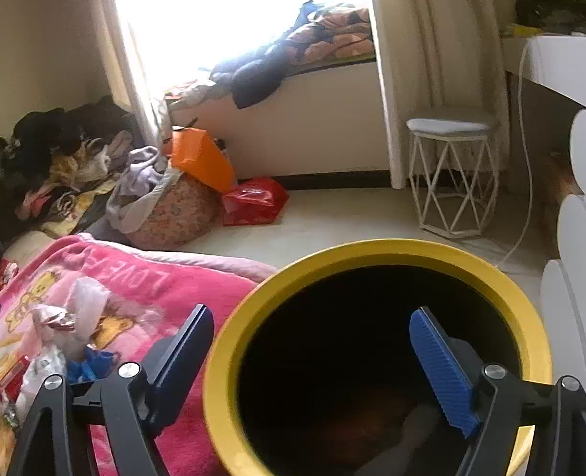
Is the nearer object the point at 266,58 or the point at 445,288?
the point at 445,288

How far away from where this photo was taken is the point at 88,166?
141.2cm

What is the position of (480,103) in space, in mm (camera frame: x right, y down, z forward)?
(746, -546, 921)

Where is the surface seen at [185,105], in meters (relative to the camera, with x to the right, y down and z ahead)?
(-0.675, -0.812, 1.613)

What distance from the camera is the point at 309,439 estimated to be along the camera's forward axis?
11.86 inches

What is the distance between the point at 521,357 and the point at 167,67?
7.463 feet

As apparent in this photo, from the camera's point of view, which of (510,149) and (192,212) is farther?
(192,212)

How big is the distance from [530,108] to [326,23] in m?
0.962

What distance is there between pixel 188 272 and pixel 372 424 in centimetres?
31.6

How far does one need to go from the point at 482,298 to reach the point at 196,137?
4.944 ft

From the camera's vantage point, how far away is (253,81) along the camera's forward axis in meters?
1.303

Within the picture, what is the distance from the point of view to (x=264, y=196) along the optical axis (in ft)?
4.945

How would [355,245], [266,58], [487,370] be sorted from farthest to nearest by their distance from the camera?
[266,58] → [355,245] → [487,370]

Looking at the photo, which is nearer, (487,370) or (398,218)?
(487,370)

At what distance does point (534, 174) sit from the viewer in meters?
0.945

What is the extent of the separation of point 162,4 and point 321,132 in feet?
5.622

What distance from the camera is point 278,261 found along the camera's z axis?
1215 millimetres

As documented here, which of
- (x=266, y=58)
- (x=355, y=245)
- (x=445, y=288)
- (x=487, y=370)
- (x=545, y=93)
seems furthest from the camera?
(x=266, y=58)

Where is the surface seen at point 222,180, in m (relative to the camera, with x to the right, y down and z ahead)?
(-0.387, -0.310, 1.558)

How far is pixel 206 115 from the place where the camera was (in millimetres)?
1598

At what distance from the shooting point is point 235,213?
1539 millimetres

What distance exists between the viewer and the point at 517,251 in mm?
829

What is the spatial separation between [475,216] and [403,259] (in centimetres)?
84.4
